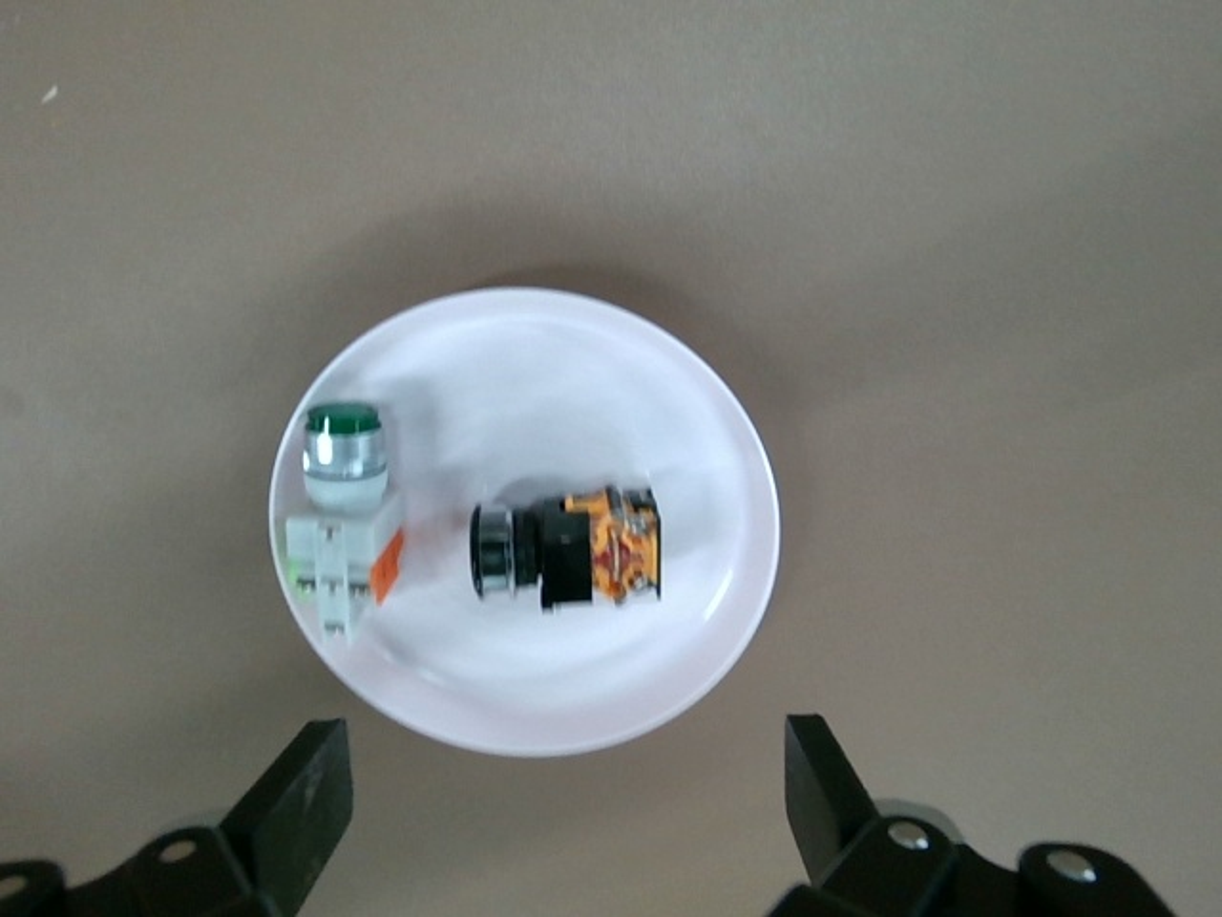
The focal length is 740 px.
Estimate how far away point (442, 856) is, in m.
0.344
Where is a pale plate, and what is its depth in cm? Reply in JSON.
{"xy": [510, 392], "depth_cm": 27.0}
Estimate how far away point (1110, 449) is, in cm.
28.3
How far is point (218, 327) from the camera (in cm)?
26.3
